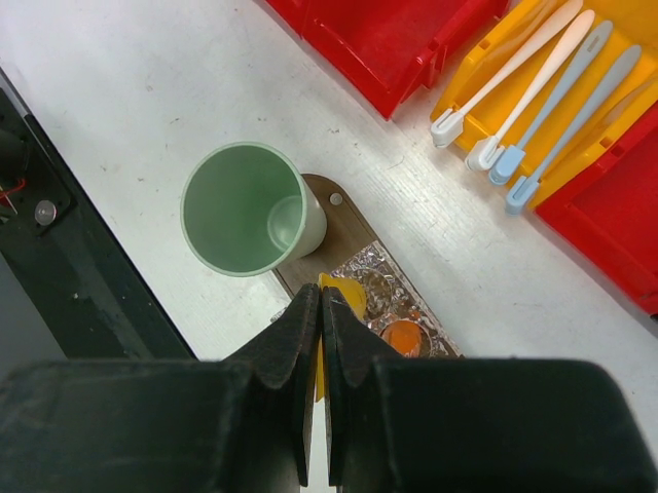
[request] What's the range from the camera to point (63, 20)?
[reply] Roughly 488 mm
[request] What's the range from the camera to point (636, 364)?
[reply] Roughly 343 mm
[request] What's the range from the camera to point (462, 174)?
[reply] Roughly 379 mm
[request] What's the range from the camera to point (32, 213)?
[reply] Roughly 482 mm
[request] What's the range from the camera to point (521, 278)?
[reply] Roughly 365 mm
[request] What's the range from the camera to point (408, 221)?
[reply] Roughly 388 mm
